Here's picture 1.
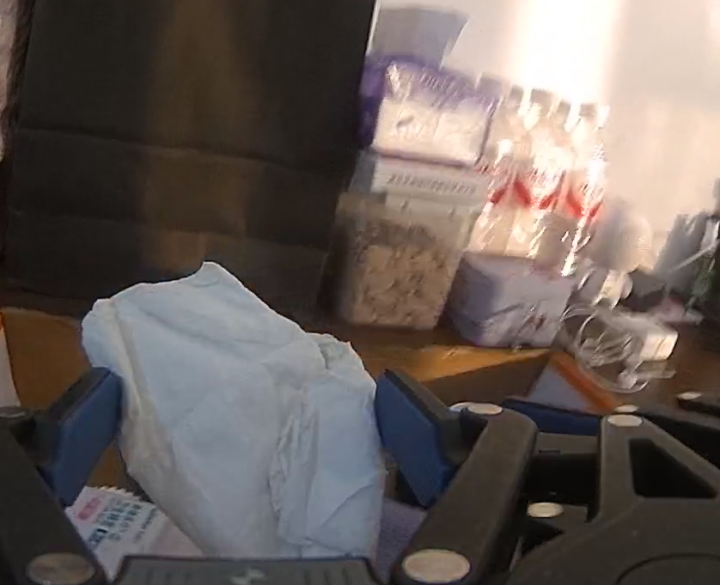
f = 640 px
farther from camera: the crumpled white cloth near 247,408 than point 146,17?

no

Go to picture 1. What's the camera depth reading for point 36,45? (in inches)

15.6

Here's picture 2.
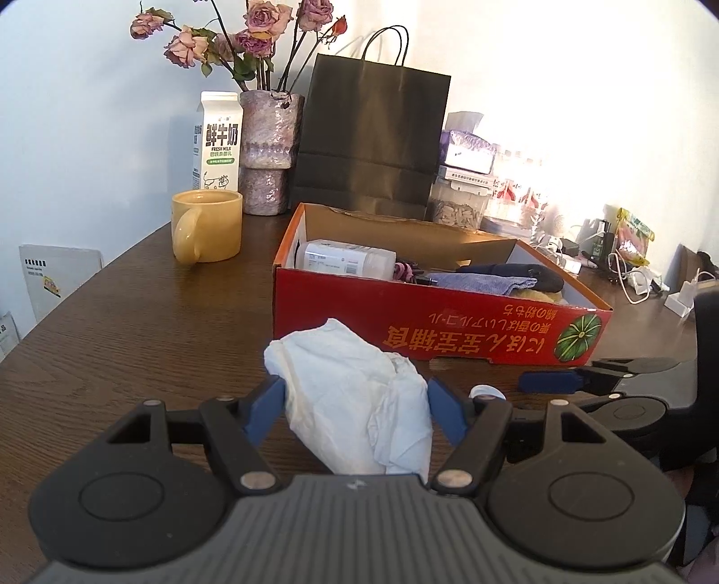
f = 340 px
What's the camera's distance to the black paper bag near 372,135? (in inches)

22.2

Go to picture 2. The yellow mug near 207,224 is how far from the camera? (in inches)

14.3

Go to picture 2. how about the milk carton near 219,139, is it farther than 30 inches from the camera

no

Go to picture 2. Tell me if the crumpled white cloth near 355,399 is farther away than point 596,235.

no

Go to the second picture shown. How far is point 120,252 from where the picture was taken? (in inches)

29.0

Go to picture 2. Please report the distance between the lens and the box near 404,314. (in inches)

9.9

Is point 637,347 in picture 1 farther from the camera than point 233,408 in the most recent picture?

yes

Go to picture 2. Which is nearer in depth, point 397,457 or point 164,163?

point 397,457

